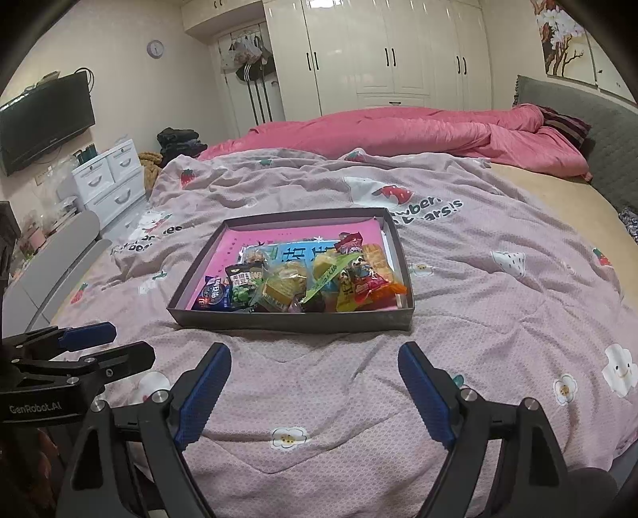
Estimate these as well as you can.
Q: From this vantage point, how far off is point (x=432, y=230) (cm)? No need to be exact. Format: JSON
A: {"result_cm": 36}
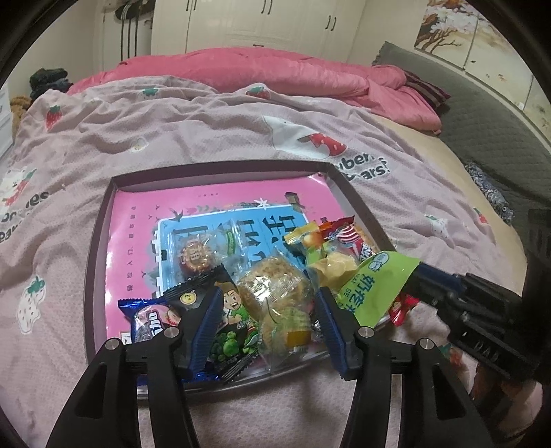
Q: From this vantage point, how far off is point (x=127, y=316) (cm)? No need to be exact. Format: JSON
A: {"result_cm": 13}
